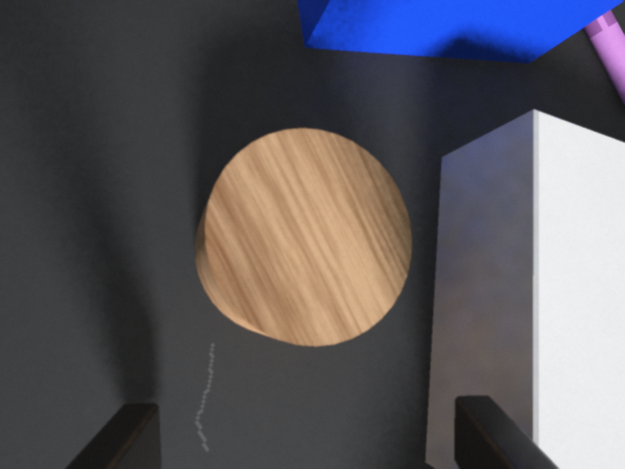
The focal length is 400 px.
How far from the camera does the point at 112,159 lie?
9.6cm

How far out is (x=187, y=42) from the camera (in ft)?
0.351

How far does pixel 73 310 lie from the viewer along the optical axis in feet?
0.290

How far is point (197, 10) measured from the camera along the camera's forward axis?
109 millimetres

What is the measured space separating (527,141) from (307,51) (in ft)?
0.220

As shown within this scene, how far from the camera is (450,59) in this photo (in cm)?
13.9

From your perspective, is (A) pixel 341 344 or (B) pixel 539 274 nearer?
(B) pixel 539 274

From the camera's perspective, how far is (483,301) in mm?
101

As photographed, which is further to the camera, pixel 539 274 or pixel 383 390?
pixel 383 390

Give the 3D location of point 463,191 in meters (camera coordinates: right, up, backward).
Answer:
(0.044, 0.013, -0.116)

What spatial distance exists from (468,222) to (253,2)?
8.9 centimetres

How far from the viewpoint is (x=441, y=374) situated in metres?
0.111

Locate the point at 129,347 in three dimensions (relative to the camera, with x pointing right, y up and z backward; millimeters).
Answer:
(-42, -26, -91)

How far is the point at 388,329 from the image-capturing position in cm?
11.4

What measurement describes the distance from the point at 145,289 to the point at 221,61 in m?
0.065

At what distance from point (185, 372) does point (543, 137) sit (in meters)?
0.103

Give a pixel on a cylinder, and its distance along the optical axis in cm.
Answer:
(304, 238), 7.9 cm
